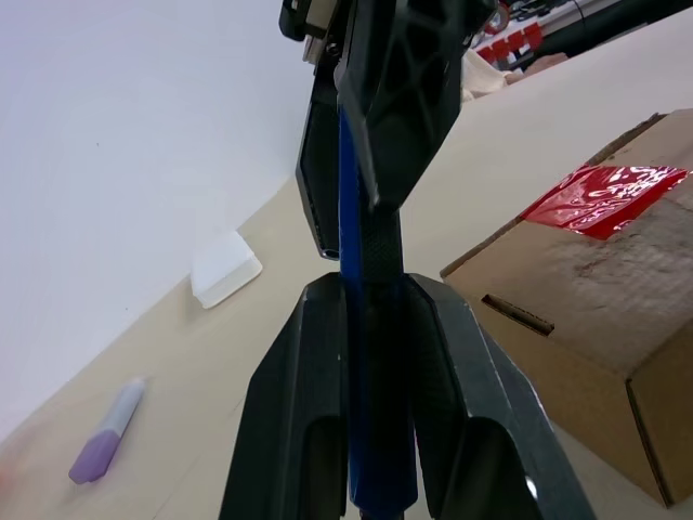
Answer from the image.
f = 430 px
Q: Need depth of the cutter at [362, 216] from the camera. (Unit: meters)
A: 0.089 meters.
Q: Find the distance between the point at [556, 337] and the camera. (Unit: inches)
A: 5.3 inches.
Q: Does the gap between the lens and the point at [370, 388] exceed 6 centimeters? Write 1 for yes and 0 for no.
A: 1
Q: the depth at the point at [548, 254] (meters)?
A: 0.173 meters.
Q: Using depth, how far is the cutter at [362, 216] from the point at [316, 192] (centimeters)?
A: 5.7 centimeters.
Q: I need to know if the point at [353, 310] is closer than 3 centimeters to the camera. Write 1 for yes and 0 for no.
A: 0
